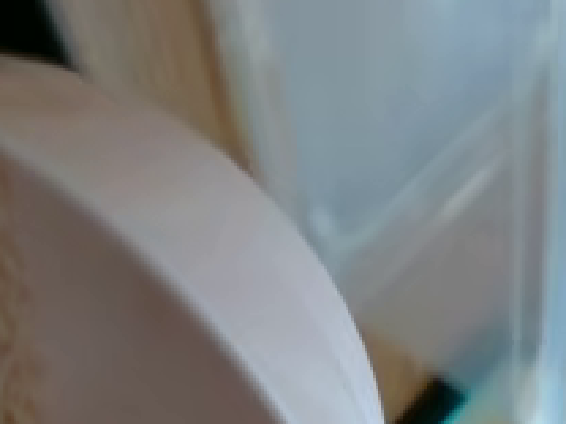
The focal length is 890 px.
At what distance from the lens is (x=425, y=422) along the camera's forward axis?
40.9 cm

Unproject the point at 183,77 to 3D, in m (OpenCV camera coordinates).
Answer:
(-0.024, -0.034, 0.230)

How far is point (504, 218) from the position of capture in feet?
1.329

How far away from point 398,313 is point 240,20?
0.164 metres

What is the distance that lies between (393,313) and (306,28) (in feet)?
0.463

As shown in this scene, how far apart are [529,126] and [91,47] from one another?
9.33 inches

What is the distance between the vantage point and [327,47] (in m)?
0.268

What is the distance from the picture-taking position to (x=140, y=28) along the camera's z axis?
0.704 ft

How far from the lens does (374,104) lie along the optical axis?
29.5cm

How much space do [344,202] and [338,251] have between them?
0.059 ft

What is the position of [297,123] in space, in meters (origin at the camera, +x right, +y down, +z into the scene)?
(0.005, -0.027, 0.269)

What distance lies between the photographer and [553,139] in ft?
0.578

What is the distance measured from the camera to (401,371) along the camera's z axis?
38.1 centimetres

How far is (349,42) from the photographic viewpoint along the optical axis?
0.275 m

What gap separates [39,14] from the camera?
19.3 cm

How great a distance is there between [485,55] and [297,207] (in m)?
0.110

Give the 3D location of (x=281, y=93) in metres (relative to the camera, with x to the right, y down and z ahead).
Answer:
(0.000, -0.034, 0.260)
